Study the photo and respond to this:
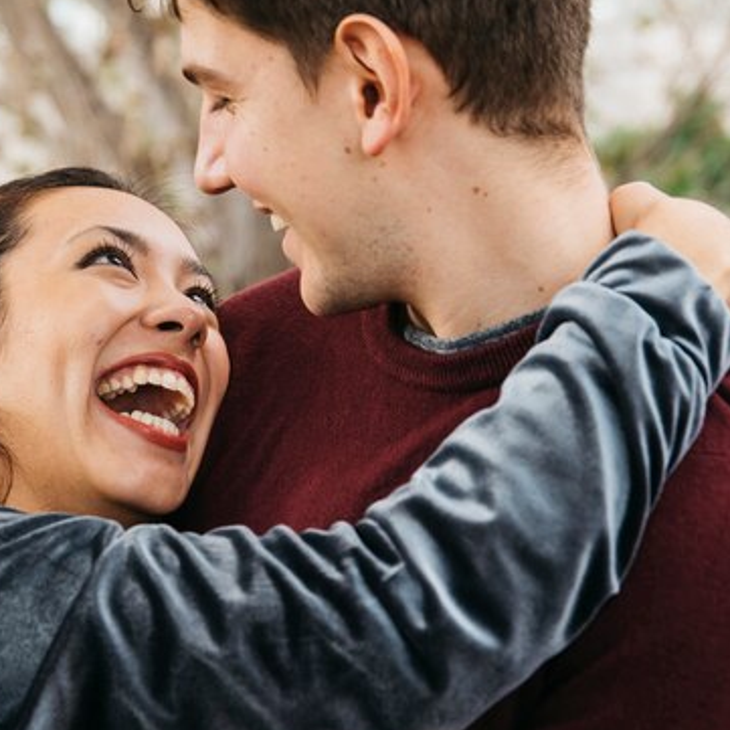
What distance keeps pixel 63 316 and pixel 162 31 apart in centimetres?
267

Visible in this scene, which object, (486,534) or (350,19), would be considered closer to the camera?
(486,534)

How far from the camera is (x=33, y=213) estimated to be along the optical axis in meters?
1.74

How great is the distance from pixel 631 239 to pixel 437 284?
0.26 metres

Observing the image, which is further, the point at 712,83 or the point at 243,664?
the point at 712,83

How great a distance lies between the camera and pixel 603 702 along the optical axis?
3.92 feet

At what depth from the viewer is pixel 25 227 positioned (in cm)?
173

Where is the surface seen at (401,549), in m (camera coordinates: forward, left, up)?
(1.14, -0.03, -0.16)

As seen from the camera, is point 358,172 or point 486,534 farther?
point 358,172

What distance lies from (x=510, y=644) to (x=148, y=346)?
712mm

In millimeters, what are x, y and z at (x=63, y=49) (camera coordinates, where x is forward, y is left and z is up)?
(4053, 928, 971)

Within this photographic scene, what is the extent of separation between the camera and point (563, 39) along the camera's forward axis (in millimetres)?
1500

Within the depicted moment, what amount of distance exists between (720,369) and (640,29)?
18.5ft

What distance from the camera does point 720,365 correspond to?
126 centimetres

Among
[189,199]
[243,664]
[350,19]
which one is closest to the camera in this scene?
[243,664]

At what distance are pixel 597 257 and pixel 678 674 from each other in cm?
42

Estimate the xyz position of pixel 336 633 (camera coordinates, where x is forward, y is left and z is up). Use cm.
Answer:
(111, 2, -23)

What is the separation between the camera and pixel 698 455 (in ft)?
4.08

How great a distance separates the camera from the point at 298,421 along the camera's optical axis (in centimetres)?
165

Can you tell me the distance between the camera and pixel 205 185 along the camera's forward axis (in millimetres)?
1614

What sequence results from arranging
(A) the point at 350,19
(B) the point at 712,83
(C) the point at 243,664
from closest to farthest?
(C) the point at 243,664 < (A) the point at 350,19 < (B) the point at 712,83

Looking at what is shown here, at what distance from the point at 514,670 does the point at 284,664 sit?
196mm

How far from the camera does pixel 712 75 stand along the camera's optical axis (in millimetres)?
5338
